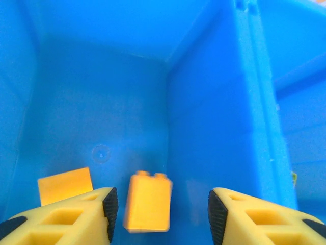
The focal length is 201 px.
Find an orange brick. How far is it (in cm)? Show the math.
Position in the image: (149, 202)
Endpoints: (147, 231), (150, 175)
Size in the image = √((150 - 147)² + (231 - 175)²) = 56 px
Real size ≈ 3.9 cm
Depth = focal length · real size / size in the image = 201 · 3.9 / 56 = 14.0 cm
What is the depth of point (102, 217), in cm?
7.3
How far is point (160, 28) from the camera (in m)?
0.181
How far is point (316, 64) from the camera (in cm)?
22.1
